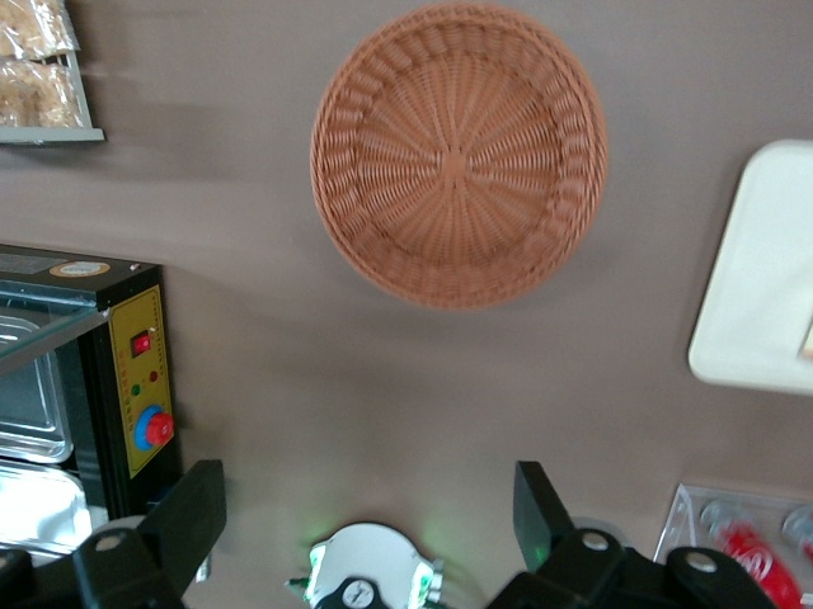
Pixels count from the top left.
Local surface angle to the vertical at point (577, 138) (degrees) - 29 degrees
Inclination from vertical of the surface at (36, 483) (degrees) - 89 degrees
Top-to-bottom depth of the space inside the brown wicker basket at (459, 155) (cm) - 5.2 cm
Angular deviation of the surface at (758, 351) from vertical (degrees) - 89 degrees
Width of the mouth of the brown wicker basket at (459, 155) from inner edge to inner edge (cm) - 27.7 cm
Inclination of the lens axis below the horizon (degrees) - 69 degrees
